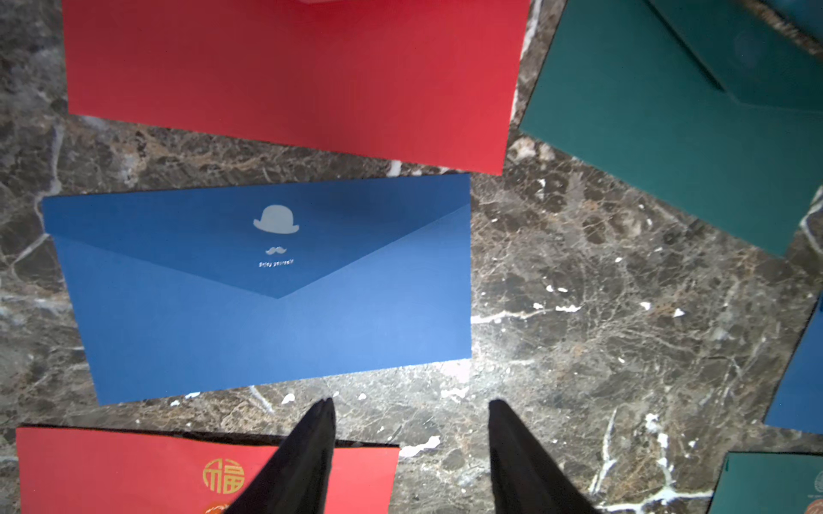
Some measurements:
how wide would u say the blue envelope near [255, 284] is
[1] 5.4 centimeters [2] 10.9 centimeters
2
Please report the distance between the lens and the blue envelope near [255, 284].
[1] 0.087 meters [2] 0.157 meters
2
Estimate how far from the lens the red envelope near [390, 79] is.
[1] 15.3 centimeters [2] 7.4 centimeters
1
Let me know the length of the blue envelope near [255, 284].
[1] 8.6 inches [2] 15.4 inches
1
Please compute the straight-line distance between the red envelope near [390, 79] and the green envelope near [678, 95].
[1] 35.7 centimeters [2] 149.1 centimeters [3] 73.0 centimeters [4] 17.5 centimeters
4
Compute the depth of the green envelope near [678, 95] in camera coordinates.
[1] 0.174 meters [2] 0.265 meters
1
